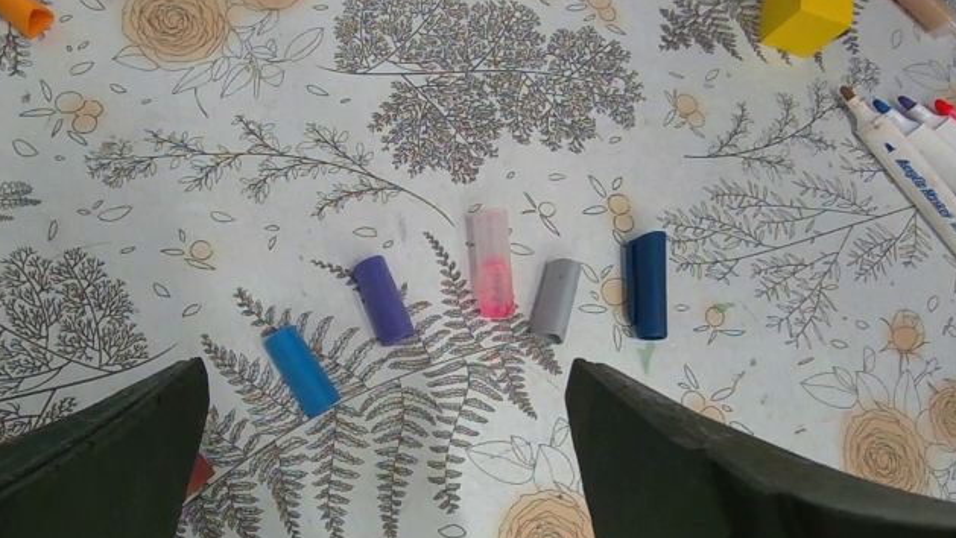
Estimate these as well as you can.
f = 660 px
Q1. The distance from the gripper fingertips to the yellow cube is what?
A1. roughly 26.0 centimetres

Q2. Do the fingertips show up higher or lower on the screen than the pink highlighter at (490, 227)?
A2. lower

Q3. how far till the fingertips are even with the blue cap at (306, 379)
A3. roughly 3.6 centimetres

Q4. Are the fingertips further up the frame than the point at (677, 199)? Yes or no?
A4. no

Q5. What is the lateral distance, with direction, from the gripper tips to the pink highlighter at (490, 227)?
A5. 3.8 centimetres to the right

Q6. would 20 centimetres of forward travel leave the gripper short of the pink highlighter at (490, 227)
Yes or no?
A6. no

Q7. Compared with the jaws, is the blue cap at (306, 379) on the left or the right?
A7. left

